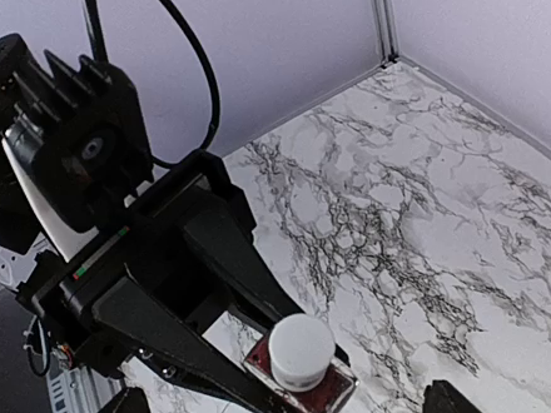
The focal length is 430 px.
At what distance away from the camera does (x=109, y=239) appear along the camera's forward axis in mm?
164

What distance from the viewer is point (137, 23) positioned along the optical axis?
61.7cm

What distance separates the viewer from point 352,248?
0.583 metres

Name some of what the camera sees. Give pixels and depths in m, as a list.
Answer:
- cap [303,352]: 0.102 m

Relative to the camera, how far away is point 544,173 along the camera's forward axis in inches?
22.17

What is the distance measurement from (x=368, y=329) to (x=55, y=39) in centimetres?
60.8

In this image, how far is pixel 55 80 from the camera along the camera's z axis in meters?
0.096

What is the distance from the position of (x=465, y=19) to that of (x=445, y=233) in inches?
14.55

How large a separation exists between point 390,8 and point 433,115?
0.893 feet

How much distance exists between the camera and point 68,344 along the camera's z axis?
15.4 cm

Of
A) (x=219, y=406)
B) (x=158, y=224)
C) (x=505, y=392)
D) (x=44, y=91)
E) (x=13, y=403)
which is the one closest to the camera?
(x=44, y=91)

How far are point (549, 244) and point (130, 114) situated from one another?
1.835 ft

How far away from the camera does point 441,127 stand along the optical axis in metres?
0.682

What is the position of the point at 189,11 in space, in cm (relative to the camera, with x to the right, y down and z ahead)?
(-14.2, -31.8, 65.0)

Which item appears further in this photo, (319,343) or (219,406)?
(219,406)

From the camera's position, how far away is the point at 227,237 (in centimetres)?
15.9

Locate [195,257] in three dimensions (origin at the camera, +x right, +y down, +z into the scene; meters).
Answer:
(-0.033, 0.021, 0.179)

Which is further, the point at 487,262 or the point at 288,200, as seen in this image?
the point at 288,200
